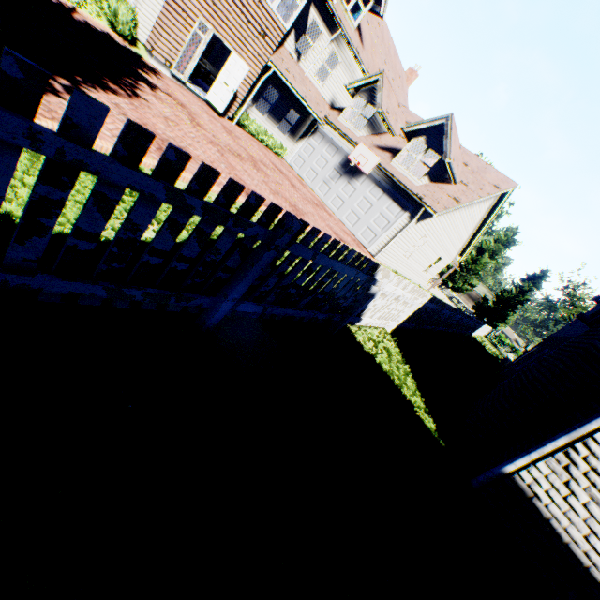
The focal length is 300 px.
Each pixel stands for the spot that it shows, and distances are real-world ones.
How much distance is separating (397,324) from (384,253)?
29.6ft

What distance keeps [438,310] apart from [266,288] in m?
7.50

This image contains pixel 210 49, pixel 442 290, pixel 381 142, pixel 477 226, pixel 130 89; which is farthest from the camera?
pixel 442 290

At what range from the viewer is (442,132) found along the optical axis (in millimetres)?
14695

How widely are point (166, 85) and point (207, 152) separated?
515 cm

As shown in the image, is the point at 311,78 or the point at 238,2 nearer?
the point at 238,2

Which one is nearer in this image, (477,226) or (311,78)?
(311,78)

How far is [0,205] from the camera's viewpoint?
1.35 m

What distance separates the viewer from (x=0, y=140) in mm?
1189

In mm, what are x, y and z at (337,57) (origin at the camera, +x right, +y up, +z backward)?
(2079, 13607, -16844)

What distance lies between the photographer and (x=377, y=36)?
66.4ft

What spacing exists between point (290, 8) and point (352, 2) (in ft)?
12.5

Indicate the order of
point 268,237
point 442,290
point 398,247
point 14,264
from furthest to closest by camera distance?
point 442,290
point 398,247
point 268,237
point 14,264

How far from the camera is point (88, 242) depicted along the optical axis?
1.70 m

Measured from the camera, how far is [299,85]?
1605 centimetres

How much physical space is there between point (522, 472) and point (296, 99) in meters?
19.7

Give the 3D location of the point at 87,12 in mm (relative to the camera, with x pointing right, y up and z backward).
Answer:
(-7764, 10506, -10969)

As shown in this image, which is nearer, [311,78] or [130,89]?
[130,89]

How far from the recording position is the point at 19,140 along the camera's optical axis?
1187 millimetres

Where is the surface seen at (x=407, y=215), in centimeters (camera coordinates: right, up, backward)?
(538, 426, -1505)

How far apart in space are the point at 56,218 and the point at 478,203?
66.0ft

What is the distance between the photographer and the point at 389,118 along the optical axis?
17.1 m

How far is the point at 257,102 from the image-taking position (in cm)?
1641
